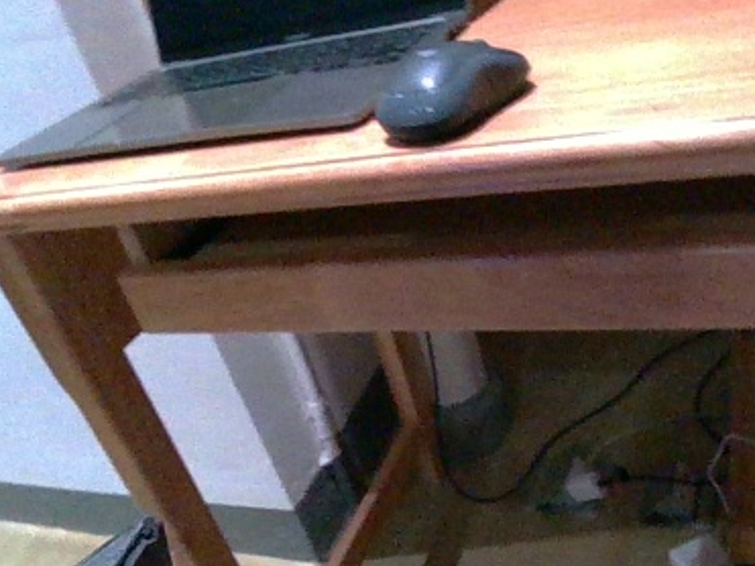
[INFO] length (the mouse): 0.076 m
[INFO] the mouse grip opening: 0.047 m
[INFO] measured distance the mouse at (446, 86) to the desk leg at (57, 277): 0.349 m
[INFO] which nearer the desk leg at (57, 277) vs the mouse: The mouse
